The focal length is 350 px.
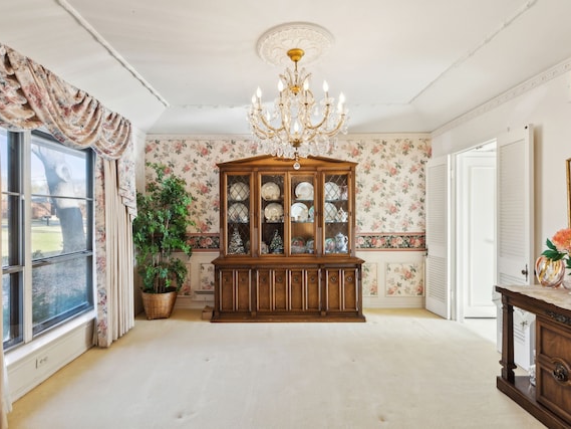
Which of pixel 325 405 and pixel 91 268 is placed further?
pixel 91 268

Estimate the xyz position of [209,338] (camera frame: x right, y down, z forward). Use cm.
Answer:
(-82, 133, 369)

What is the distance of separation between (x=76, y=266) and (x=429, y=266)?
14.2ft

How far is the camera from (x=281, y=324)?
4188 millimetres

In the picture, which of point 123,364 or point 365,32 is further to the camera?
point 123,364

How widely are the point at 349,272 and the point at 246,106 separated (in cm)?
241

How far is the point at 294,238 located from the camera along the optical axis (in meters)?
4.58

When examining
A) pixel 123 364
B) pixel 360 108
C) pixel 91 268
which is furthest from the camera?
pixel 360 108

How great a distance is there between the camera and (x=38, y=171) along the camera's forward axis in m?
2.92

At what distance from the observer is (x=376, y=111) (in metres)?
4.44

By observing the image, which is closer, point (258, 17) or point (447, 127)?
point (258, 17)

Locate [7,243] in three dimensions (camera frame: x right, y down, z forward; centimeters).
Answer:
(-217, 23, 262)

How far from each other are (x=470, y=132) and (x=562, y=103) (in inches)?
48.2

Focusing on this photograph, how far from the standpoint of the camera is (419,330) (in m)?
4.02

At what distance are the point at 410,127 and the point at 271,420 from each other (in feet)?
13.2

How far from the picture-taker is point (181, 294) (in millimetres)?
4843

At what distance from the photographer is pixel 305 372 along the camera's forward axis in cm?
292

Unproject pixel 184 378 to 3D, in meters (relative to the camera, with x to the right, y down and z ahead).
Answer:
(-0.83, 1.33, 2.78)

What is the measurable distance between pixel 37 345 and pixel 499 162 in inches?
171

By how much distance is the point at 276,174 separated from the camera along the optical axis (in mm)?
4471

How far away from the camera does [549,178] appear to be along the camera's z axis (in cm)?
284

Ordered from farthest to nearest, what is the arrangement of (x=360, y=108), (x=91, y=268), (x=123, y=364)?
(x=360, y=108)
(x=91, y=268)
(x=123, y=364)

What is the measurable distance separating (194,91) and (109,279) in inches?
86.0
